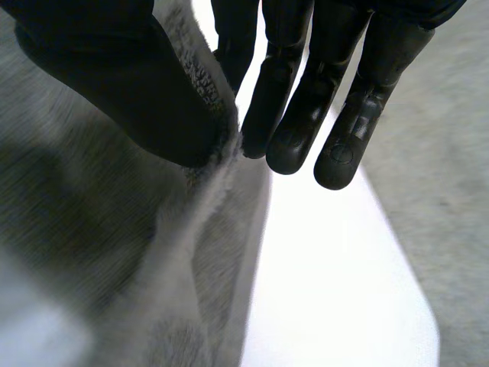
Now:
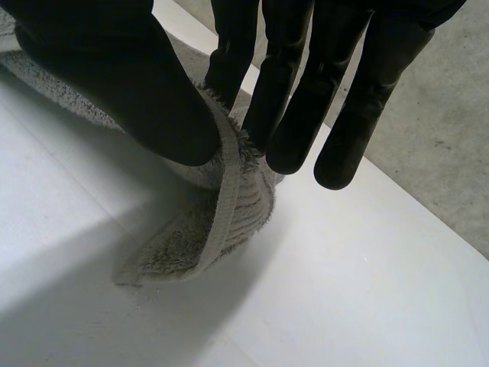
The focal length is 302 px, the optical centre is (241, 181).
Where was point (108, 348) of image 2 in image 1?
[66, 322]
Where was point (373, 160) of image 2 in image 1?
[377, 192]
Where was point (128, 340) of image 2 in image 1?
[85, 320]
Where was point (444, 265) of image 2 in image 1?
[390, 317]
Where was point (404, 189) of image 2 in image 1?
[393, 230]
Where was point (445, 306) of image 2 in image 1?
[371, 355]
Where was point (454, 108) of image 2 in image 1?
[474, 178]
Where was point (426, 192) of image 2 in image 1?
[411, 241]
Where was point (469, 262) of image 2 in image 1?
[416, 319]
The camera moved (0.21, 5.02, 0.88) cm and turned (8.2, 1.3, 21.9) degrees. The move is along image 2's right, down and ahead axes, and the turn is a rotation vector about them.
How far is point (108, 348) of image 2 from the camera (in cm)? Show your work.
Same point in image 1: (66, 322)
Lens distortion: small
With the camera's turn undone = (66, 322) rotated by (-8.2, -1.3, -21.9) degrees = (121, 445)
Disparity in y = 445 - 348 = 97 px
Pixels from centre = 445 - 181 = 264 px
Depth = (focal length * move down - pixels from centre * move ahead) / disparity = (302 * 5.02 - 264 * 0.88) / 97 = (1516.04 - 232.32) / 97 = 1283.72 / 97 = 13.2 cm
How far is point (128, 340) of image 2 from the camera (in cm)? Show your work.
Same point in image 1: (85, 320)
Lens distortion: small
With the camera's turn undone = (85, 320) rotated by (-8.2, -1.3, -21.9) degrees = (140, 434)
Disparity in y = 434 - 340 = 94 px
Pixels from centre = 434 - 181 = 253 px
Depth = (focal length * move down - pixels from centre * move ahead) / disparity = (302 * 5.02 - 253 * 0.88) / 94 = (1516.04 - 222.64) / 94 = 1293.4 / 94 = 13.8 cm
